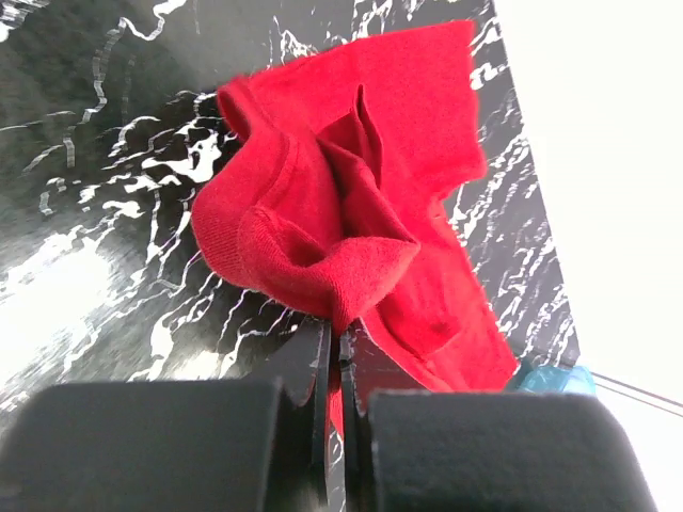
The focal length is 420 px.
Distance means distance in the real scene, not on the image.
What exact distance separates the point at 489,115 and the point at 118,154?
44.1cm

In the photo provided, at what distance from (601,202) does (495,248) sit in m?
0.175

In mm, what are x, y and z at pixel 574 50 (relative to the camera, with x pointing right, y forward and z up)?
(272, 483, 246)

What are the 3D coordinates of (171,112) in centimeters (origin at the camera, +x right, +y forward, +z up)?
(-12.0, 28.9, 10.3)

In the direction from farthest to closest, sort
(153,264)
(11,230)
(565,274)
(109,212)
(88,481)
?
(565,274), (153,264), (109,212), (11,230), (88,481)

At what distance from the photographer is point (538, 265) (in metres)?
0.707

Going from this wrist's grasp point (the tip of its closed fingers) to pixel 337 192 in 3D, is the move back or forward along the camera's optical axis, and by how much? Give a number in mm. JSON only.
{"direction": "forward", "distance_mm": 110}

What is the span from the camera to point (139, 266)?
295 mm

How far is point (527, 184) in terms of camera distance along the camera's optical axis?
630 mm

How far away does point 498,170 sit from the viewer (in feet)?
1.878

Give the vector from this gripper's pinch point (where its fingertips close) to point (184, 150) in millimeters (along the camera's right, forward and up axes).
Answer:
(-113, 150, 98)

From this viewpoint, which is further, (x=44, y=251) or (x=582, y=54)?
(x=582, y=54)

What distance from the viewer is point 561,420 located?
0.104ft

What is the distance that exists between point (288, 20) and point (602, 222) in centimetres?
55.7

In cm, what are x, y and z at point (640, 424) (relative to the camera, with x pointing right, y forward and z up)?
(2.3, 3.2, -1.3)

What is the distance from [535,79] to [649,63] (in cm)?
12.7

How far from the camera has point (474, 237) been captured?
0.564m

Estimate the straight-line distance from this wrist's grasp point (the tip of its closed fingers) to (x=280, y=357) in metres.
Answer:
0.055

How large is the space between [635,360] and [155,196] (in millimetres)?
941

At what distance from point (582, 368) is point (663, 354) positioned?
0.193 meters

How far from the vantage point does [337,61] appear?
35.6 centimetres

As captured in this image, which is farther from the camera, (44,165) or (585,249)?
(585,249)

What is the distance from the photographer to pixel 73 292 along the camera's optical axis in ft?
0.890

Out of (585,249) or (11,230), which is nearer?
(11,230)

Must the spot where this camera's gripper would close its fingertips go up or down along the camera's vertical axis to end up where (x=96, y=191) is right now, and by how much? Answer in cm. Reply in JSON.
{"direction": "up", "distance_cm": 6.4}

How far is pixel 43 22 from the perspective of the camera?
23.6 cm

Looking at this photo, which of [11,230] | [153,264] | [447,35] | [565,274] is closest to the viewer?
[11,230]
